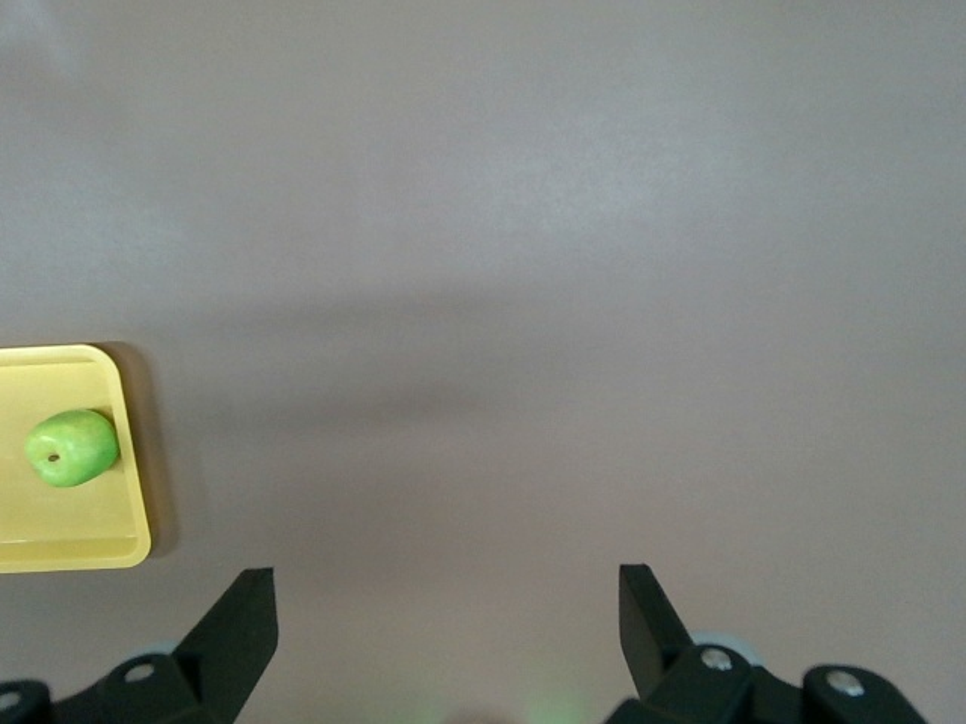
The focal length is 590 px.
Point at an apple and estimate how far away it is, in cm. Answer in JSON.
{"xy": [71, 448], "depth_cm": 59.7}
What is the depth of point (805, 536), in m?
0.677
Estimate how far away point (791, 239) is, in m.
0.604
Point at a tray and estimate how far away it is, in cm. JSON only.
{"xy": [91, 543], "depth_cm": 68.9}
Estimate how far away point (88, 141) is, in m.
0.599
